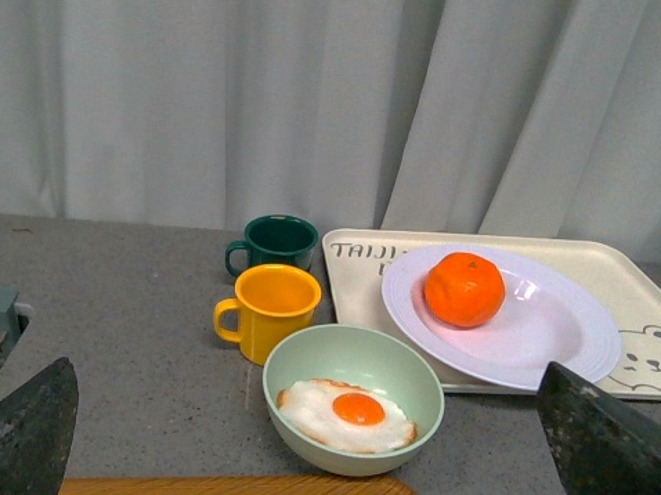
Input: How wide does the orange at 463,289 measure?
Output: 7.2 cm
